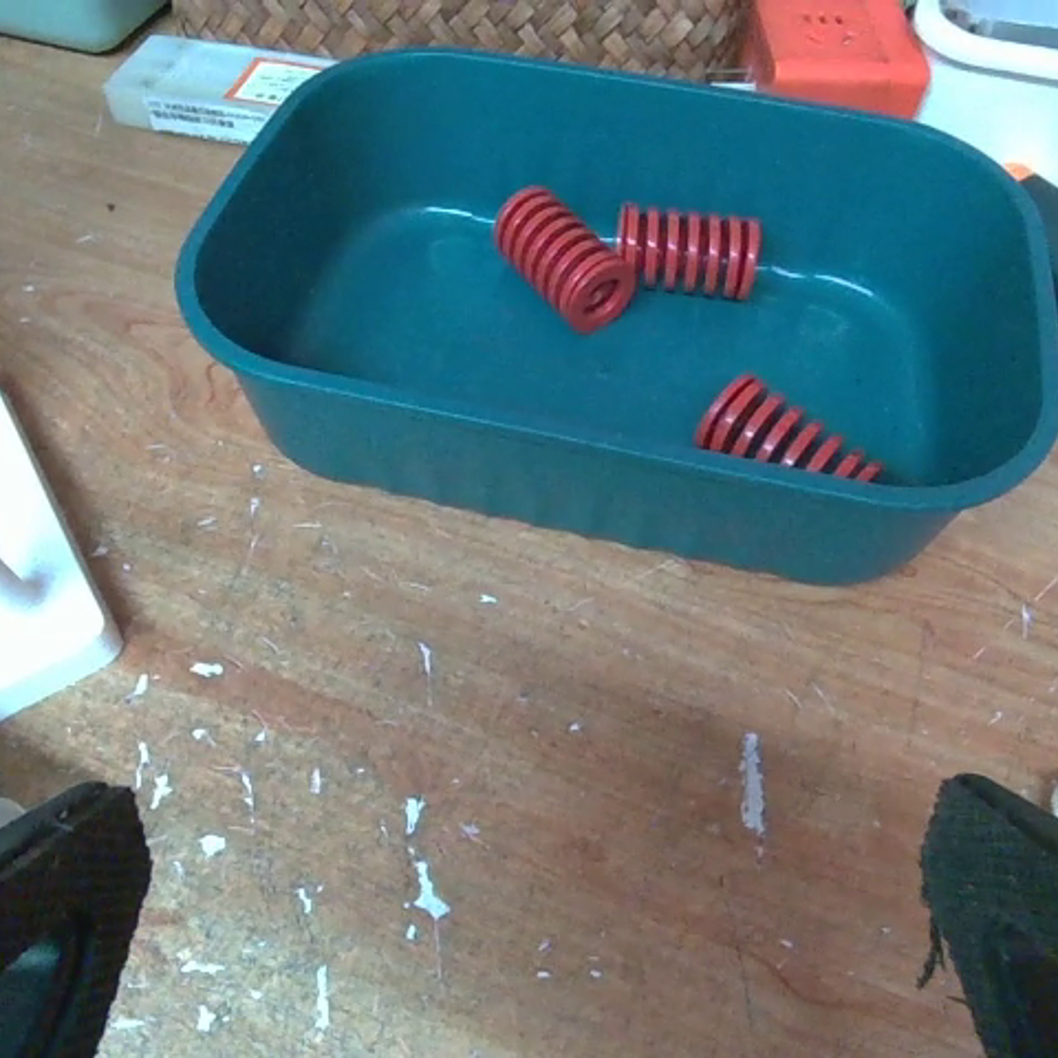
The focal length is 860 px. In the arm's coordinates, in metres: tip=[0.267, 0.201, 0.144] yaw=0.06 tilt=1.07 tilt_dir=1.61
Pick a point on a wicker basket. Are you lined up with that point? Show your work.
Wicker basket: at (682, 38)
Where the gripper would land if lowered vertically: (519, 974)
Offset right in the image ~ 0.060 m
Offset up in the image ~ 0.328 m
Image right, in the arm's axes = (cos(yaw), sin(yaw)) = (cos(0.06), sin(0.06)) = (0.998, 0.060)
Image up, in the arm's axes = (-sin(yaw), cos(yaw)) = (-0.060, 0.998)
Move = offset right * image right + offset up * image up = 0.060 * (0.998, 0.060) + 0.328 * (-0.060, 0.998) = (0.040, 0.331) m
Target = tip + move = (0.267, 0.201) + (0.040, 0.331) = (0.307, 0.532) m
Distance to move = sqrt(0.040**2 + 0.331**2) = 0.333 m
Lined up (within 0.02 m)? 0.333 >= 0.02, so no
